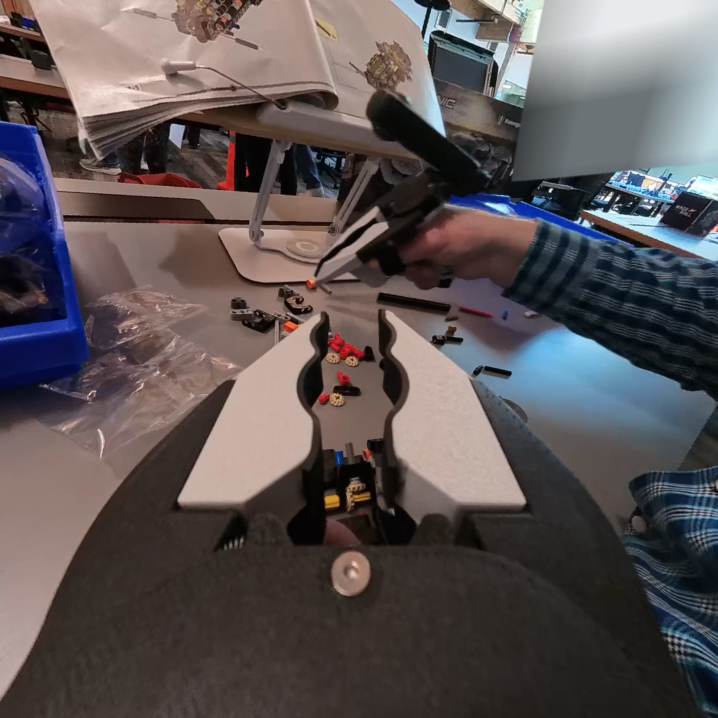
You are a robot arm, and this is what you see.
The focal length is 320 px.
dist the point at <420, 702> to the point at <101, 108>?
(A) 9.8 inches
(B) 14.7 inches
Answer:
B
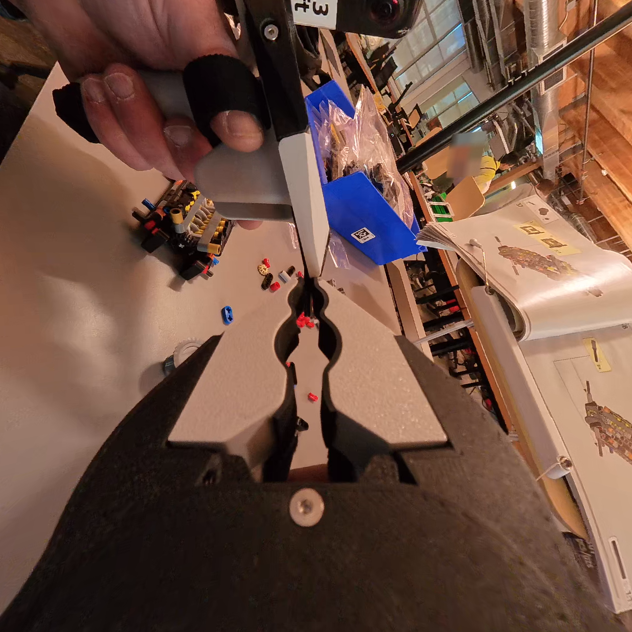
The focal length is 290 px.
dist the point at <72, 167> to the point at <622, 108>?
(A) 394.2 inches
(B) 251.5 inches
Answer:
B
